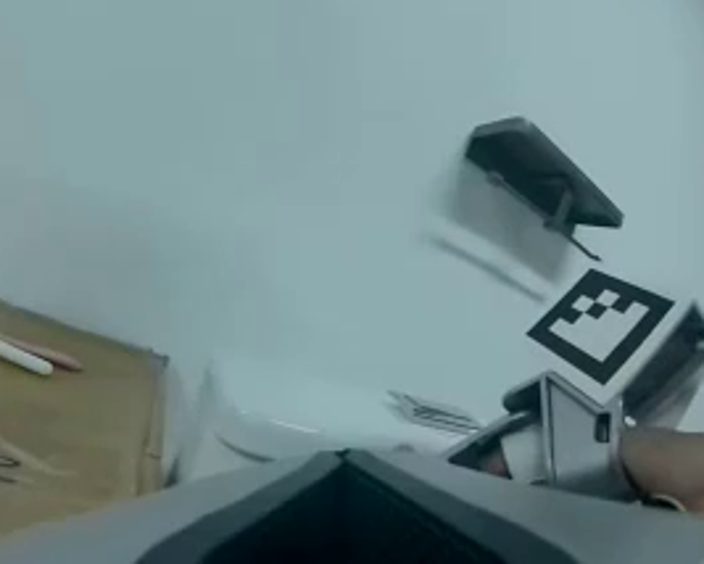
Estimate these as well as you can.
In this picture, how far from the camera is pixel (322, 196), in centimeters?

47.1 centimeters from the camera.

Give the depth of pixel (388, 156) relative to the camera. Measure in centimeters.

It's about 49.9 centimeters away.

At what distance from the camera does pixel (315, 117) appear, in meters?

Around 0.451 meters.

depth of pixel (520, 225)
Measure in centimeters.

Somewhere near 61.2 centimeters.

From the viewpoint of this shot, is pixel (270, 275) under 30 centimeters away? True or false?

false

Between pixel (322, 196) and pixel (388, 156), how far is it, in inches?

The distance is about 4.1 inches.

